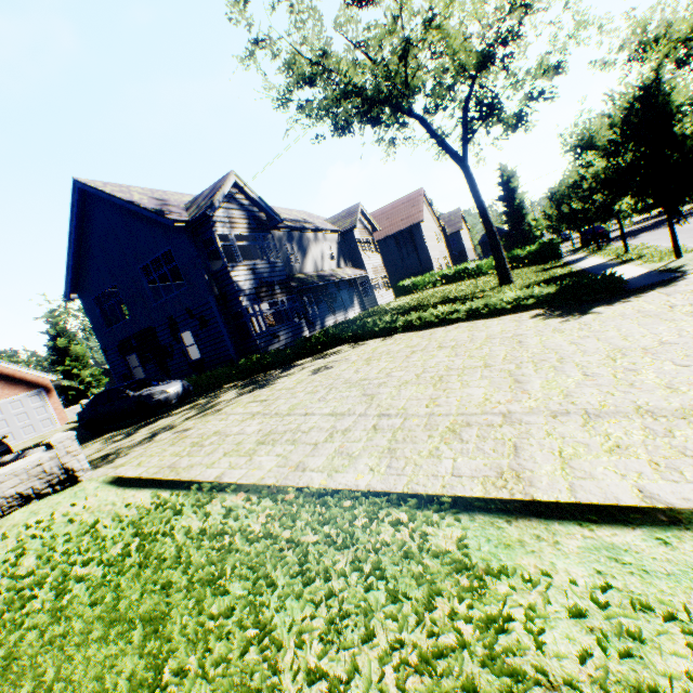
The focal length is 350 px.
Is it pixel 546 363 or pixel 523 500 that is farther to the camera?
pixel 546 363

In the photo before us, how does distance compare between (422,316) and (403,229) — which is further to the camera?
(403,229)

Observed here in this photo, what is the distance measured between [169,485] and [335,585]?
4.01 m

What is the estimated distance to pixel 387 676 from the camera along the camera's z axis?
2.20m

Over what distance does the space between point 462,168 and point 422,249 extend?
739 inches

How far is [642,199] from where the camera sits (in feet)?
39.9

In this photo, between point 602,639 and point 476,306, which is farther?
point 476,306

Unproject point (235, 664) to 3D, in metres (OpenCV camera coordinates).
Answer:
(-0.80, 2.29, 2.49)

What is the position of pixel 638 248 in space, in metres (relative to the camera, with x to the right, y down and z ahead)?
(15.66, -5.26, 18.59)

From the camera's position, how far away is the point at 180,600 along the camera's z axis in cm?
320

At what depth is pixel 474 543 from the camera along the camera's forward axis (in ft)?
9.85

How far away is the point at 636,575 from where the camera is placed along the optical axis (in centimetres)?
238

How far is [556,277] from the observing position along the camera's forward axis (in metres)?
17.8

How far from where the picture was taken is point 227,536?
3.99 meters

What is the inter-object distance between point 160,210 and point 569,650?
18.5 m

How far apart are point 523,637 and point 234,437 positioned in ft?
18.6

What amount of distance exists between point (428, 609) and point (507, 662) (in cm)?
56

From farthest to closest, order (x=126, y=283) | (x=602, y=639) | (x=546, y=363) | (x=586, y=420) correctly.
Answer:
(x=126, y=283), (x=546, y=363), (x=586, y=420), (x=602, y=639)

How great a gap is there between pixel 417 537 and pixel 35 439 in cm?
2919

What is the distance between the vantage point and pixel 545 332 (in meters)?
8.41

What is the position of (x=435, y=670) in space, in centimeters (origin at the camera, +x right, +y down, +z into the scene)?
(55, 199, 212)

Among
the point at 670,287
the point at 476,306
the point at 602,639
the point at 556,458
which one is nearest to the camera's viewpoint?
the point at 602,639

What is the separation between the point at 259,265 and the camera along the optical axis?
685 inches
